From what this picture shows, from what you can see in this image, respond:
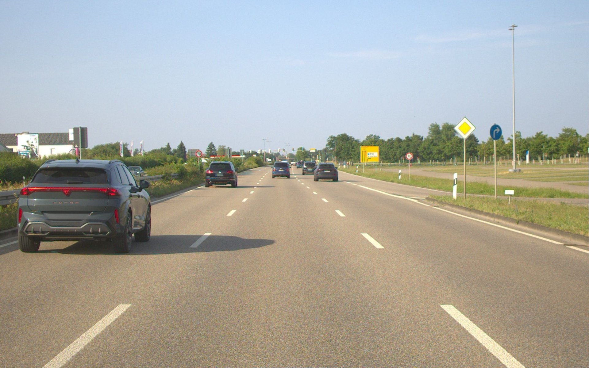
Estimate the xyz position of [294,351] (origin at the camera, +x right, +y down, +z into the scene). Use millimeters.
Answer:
(19, 1368, 8455)

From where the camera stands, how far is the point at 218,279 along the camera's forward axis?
13743mm

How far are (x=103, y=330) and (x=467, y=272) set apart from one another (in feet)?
22.2

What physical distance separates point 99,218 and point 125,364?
8.31 metres

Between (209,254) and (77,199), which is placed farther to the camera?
(209,254)

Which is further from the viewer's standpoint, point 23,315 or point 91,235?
point 91,235

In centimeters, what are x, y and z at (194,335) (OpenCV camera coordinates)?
(-86, 135, 923)

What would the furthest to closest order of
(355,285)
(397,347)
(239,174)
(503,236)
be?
(239,174), (503,236), (355,285), (397,347)

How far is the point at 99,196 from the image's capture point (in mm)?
16031

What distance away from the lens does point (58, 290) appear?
12444 mm

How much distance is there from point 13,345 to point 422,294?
5231 mm

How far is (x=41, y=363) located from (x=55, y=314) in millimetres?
2591

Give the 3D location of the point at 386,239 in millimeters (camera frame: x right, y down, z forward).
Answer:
(1865, 1174, 20915)

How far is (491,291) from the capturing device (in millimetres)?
12661

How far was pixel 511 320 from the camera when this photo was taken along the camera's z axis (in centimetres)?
1032

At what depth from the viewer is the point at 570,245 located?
19.7 metres

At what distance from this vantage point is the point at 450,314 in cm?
1075

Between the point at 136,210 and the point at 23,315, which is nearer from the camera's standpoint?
the point at 23,315

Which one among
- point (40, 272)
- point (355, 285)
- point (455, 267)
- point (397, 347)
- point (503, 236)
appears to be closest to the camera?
point (397, 347)

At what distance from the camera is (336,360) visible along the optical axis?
813 cm

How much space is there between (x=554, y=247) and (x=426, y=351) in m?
11.3

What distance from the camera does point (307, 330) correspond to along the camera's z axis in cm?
963

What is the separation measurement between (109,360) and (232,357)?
954mm
